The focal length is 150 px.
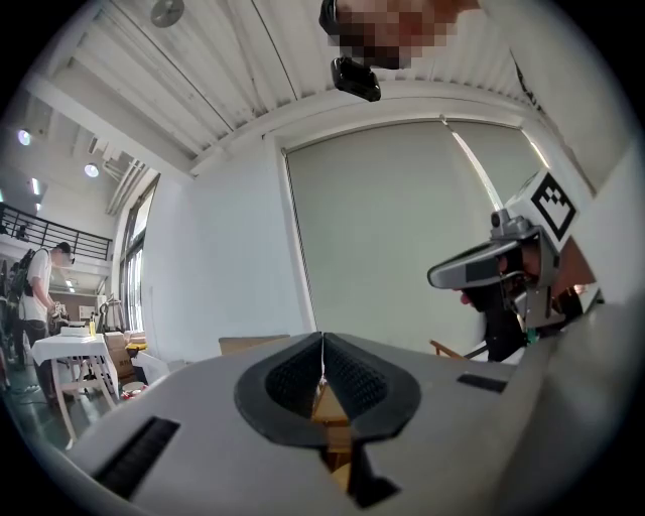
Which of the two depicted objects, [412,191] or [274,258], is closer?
[274,258]

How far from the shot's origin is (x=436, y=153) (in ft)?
3.43

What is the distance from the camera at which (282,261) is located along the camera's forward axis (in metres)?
0.93

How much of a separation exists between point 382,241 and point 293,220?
0.68m

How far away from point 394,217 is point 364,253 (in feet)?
1.17

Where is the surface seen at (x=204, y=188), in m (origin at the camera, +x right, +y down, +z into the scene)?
(-1.262, -0.738, 1.286)

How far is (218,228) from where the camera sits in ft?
3.68

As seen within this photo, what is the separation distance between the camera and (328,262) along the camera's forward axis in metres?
1.07

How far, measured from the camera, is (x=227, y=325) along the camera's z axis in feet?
3.12

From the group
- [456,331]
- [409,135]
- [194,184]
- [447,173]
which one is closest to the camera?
[456,331]

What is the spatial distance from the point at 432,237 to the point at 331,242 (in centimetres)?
74.3

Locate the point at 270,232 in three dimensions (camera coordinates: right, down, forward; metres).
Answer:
(-0.356, -0.177, 0.983)

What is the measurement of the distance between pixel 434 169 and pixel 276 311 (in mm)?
1656

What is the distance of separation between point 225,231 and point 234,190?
37.6 centimetres

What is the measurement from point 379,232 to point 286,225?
2.124 feet

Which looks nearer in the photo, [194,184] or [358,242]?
[358,242]

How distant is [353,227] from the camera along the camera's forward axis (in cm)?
108.1

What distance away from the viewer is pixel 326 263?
107.1 centimetres

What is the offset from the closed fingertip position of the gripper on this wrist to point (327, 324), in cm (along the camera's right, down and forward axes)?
(1.5, 39.5, 88.3)

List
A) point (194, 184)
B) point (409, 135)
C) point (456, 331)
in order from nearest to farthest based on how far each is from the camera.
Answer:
point (456, 331)
point (409, 135)
point (194, 184)

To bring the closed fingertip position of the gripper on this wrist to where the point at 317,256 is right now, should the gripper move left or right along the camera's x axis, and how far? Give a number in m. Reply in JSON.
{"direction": "left", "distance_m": 0.049}

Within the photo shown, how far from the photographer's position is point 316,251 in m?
1.10

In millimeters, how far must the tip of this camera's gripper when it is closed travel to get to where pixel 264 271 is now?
921

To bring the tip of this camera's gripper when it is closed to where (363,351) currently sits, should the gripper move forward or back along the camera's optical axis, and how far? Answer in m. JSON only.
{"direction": "back", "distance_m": 0.035}

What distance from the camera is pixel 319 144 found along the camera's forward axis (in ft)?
4.23

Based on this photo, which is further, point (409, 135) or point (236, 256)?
point (409, 135)

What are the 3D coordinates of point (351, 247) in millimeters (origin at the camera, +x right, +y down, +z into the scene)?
(194, -79, 1057)
